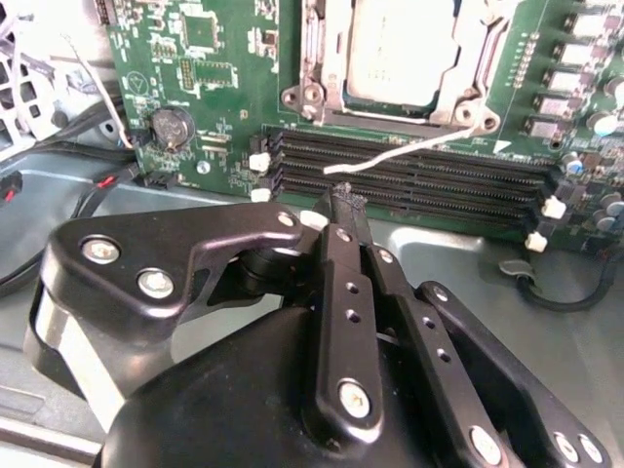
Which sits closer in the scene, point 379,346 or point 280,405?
point 280,405

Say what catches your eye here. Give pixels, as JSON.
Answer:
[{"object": "thin white wire", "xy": [419, 146]}]

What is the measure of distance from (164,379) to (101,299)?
1.8cm

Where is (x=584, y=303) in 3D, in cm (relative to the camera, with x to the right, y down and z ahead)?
(12.4, 3.2, 17.2)

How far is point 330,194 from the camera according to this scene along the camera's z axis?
5.91 inches

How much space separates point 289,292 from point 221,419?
0.191 ft

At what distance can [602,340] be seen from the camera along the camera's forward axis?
0.163 metres

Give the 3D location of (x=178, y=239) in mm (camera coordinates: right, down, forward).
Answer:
(-29, 2, 84)

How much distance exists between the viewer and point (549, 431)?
0.078m

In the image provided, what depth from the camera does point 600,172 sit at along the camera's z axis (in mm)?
178

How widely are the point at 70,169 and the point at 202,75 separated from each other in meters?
0.124

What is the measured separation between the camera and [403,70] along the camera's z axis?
16.5 centimetres

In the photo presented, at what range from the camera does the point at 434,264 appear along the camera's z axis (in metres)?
0.203

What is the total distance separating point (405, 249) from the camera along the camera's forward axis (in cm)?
21.2

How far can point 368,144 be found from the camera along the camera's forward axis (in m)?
0.194

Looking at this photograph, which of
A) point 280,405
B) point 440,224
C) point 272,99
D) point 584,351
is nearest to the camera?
point 280,405

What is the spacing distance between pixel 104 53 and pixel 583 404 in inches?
11.11

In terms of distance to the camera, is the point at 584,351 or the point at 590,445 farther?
the point at 584,351
